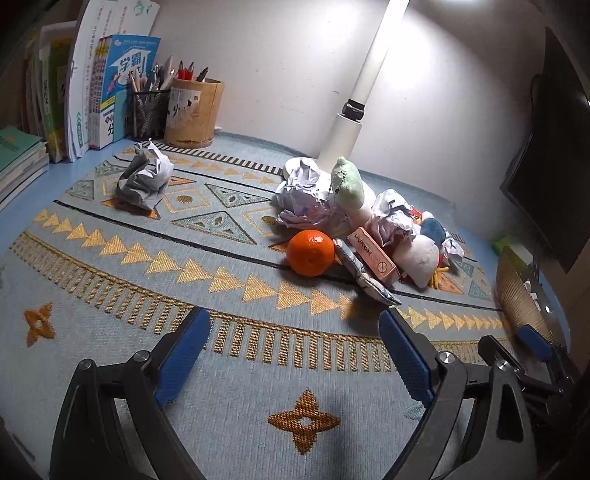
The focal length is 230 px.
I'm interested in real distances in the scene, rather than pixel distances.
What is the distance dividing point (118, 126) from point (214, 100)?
0.20m

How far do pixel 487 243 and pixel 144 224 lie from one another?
31.31 inches

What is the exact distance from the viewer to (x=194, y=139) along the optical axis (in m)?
0.32

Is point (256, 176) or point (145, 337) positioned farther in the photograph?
point (256, 176)

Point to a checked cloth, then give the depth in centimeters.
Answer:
(363, 276), 16.7 centimeters

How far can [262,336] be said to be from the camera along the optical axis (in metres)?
0.14

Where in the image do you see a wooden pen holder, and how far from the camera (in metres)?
(194, 111), 0.289 metres

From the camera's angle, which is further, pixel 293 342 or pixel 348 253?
pixel 348 253

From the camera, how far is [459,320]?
0.703ft

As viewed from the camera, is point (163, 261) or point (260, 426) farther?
point (163, 261)

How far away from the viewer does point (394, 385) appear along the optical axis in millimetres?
137

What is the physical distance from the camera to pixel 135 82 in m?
0.25

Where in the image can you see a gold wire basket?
(516,292)

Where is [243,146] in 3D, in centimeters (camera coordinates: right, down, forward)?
(-9.2, -18.8, 39.2)

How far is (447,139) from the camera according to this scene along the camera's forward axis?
363mm

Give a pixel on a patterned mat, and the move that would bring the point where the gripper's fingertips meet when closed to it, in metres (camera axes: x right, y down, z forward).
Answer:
(148, 332), offset (-0.093, 0.021, -0.013)

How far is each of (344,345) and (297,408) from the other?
62 millimetres

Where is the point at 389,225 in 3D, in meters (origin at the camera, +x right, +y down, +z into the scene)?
(0.098, -0.021, 0.214)

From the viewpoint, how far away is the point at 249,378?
12.0 centimetres

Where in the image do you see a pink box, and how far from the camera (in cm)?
(375, 256), 19.6 cm

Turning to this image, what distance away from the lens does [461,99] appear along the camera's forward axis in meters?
0.30

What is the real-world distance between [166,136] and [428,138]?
0.51m

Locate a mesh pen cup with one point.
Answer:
(149,111)
